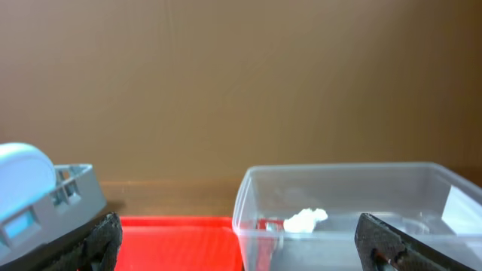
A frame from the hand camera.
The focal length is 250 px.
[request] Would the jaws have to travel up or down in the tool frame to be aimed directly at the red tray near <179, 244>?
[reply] down
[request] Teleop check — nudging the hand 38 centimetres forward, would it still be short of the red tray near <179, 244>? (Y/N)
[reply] N
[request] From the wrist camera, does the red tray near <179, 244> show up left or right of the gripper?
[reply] left
